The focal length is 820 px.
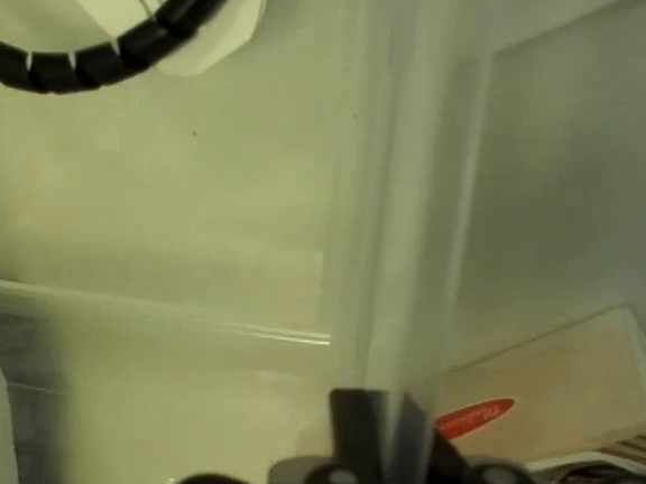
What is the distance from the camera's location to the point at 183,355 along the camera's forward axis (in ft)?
1.017

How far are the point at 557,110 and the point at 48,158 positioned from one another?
162 mm

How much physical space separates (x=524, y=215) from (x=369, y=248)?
5.0 centimetres

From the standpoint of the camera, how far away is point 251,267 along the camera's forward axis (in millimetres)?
289

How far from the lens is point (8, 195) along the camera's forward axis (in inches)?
11.02

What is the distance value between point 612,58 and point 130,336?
0.610ft

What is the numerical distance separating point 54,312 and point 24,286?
1.5 centimetres

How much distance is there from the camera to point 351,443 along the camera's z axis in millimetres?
125

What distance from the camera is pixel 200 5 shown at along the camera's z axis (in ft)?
0.781

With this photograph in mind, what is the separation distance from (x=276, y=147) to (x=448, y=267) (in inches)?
2.79

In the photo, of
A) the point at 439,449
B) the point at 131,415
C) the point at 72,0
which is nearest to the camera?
the point at 439,449

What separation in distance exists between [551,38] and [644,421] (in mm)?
110

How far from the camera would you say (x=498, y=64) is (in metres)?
0.256

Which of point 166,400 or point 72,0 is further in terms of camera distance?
point 166,400

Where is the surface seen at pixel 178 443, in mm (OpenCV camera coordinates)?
(-60, 84, 333)

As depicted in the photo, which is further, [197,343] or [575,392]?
[197,343]

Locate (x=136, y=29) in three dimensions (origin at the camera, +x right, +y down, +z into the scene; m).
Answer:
(-0.055, -0.062, 0.242)

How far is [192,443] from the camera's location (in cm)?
33.2

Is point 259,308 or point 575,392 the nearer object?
point 575,392

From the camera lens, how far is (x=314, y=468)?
123 mm

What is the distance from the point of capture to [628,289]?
0.282 meters

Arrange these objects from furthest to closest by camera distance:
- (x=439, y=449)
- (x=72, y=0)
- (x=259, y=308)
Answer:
(x=259, y=308)
(x=72, y=0)
(x=439, y=449)

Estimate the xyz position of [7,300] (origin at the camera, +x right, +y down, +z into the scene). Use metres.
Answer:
(-0.121, 0.022, 0.303)
